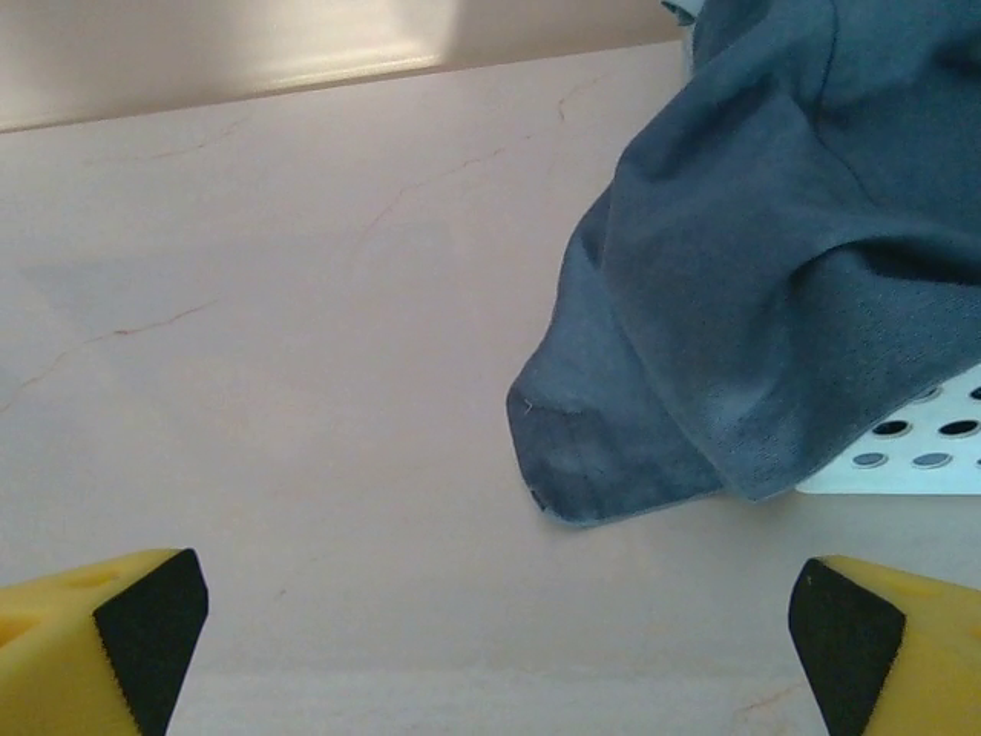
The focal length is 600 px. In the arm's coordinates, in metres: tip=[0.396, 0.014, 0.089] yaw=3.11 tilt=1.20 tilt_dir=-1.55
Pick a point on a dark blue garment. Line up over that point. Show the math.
Dark blue garment: at (736, 292)
Going straight down, the gripper lands at: (537, 704)
Error right in the image ≈ 0.053 m
Error up in the image ≈ 0.063 m
Image right, in the arm's axes = (cos(yaw), sin(yaw)) = (cos(3.11), sin(3.11)) = (-1.000, 0.032)
Image up, in the arm's axes = (-sin(yaw), cos(yaw)) = (-0.032, -1.000)
Move = error right · image right + error up · image up = 0.053 · (-1.000, 0.032) + 0.063 · (-0.032, -1.000) = (-0.055, -0.061) m
New position = tip + move = (0.396, 0.014) + (-0.055, -0.061) = (0.341, -0.047) m
Distance to move = √((-0.055)² + (-0.061)²) = 0.082 m
Lined up to begin with (within 0.02 m)? 0.082 ≥ 0.02, so no
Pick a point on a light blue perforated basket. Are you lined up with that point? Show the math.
Light blue perforated basket: at (920, 453)
Going straight down, the gripper lands at: (537, 704)
Error right in the image ≈ 0.101 m
Error up in the image ≈ 0.047 m
Image right, in the arm's axes = (cos(yaw), sin(yaw)) = (cos(3.11), sin(3.11)) = (-1.000, 0.032)
Image up, in the arm's axes = (-sin(yaw), cos(yaw)) = (-0.032, -1.000)
Move = error right · image right + error up · image up = 0.101 · (-1.000, 0.032) + 0.047 · (-0.032, -1.000) = (-0.103, -0.044) m
New position = tip + move = (0.396, 0.014) + (-0.103, -0.044) = (0.293, -0.030) m
Distance to move = √((-0.103)² + (-0.044)²) = 0.112 m
Lined up (within 0.02 m)? 0.112 ≥ 0.02, so no
